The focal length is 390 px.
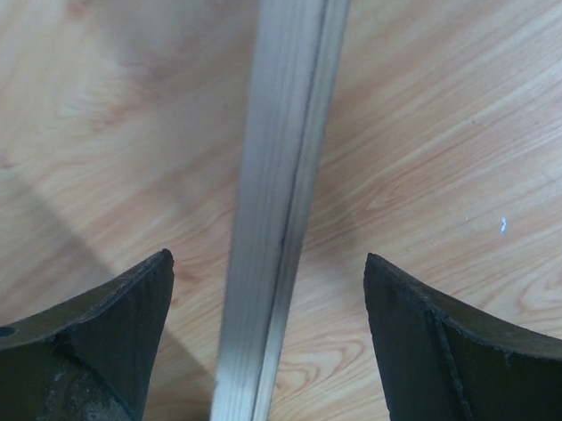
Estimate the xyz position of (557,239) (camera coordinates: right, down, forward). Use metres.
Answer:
(0.103, 0.011, 0.145)

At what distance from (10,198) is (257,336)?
0.502 feet

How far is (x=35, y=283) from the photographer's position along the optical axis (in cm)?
21.4

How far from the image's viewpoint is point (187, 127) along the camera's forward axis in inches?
6.09

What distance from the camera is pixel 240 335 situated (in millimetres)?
126

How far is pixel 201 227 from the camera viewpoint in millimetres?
175

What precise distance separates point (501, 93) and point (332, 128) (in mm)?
56

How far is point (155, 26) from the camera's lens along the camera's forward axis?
140 millimetres

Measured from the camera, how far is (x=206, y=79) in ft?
0.47

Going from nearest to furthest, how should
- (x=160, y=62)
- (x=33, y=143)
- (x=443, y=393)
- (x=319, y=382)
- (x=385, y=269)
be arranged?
(x=443, y=393) → (x=385, y=269) → (x=160, y=62) → (x=33, y=143) → (x=319, y=382)

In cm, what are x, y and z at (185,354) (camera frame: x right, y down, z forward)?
(-5.4, 8.1, 21.4)

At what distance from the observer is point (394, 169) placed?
14.6cm

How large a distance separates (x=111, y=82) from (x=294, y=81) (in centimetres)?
9.6

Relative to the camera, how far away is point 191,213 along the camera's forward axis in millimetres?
172

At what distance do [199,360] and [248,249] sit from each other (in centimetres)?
12.9

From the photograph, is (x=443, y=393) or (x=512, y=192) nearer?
(x=443, y=393)

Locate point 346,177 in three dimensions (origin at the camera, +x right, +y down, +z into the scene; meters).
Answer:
(0.026, -0.013, 0.151)

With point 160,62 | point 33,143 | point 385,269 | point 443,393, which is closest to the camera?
point 443,393

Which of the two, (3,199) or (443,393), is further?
(3,199)

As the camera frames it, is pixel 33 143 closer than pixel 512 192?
No

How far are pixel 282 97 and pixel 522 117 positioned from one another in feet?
0.29

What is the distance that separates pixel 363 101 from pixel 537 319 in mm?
117

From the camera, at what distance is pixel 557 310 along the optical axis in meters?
0.16
